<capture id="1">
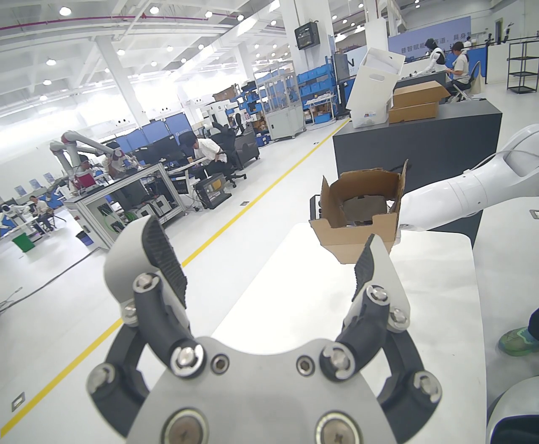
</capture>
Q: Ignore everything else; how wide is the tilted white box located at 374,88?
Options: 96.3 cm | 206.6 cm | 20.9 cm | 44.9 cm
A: 20.9 cm
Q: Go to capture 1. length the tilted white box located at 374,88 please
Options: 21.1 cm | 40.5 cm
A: 40.5 cm
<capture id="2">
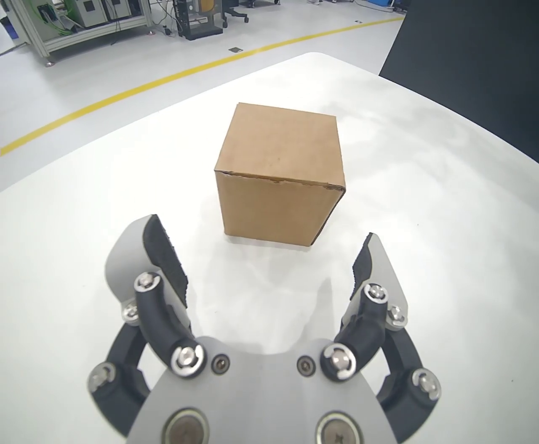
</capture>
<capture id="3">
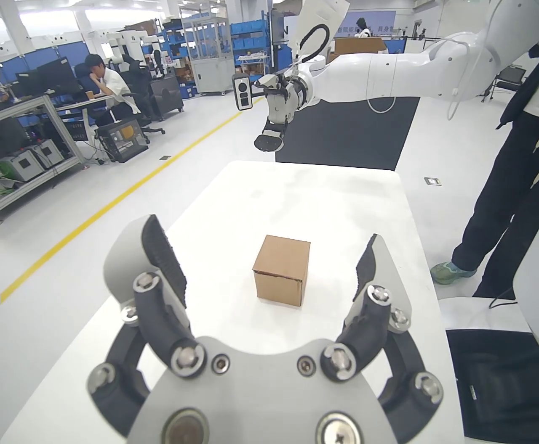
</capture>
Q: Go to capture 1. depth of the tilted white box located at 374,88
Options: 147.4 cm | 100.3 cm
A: 100.3 cm
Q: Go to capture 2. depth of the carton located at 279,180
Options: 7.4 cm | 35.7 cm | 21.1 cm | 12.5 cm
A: 12.5 cm
